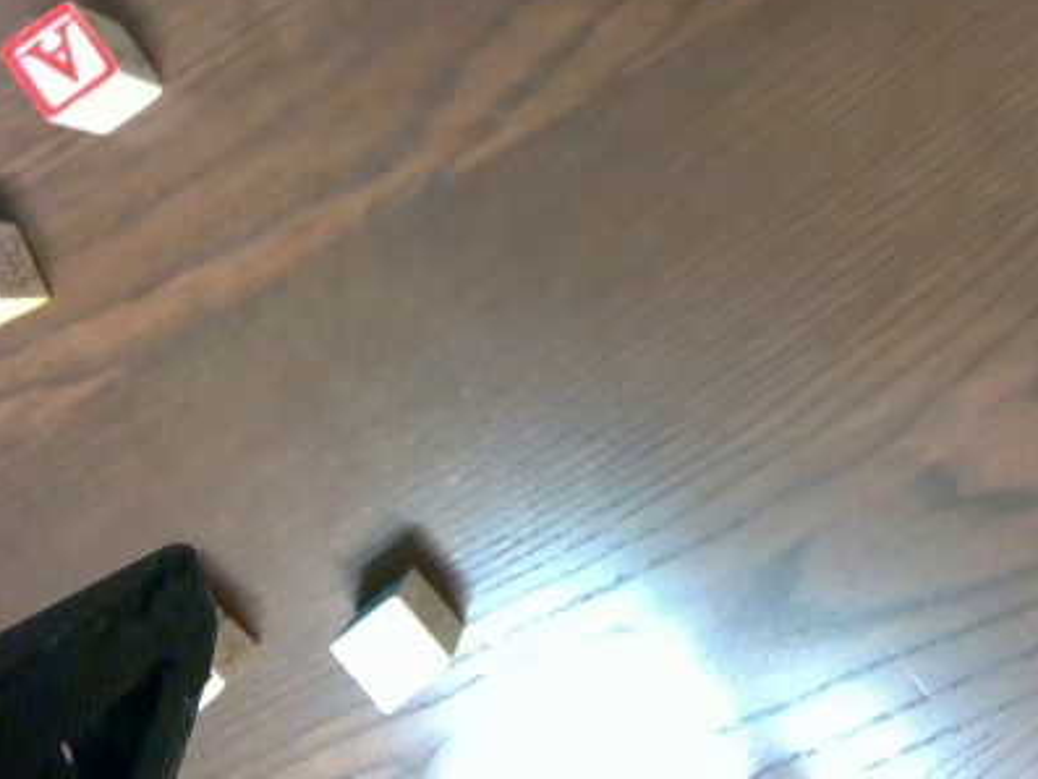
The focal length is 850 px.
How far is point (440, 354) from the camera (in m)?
0.31
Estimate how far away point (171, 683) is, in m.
0.09
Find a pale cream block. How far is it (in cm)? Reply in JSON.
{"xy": [393, 649], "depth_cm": 28.7}
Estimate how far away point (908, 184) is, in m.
0.31
